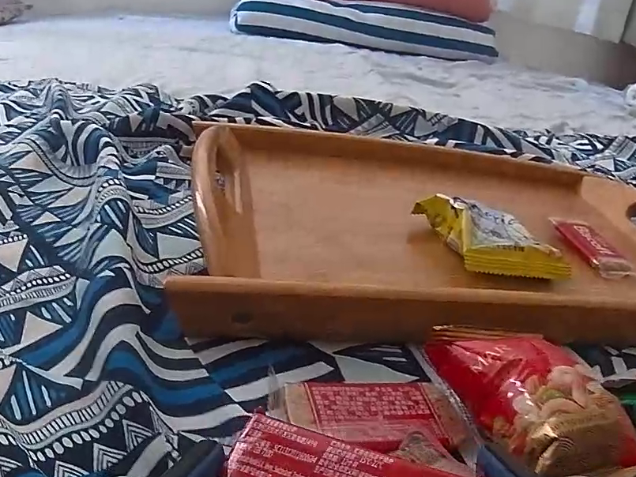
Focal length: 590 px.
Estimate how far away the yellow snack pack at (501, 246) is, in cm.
35.4
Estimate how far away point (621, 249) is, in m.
0.404
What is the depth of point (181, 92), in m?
0.622
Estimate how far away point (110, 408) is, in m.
0.178
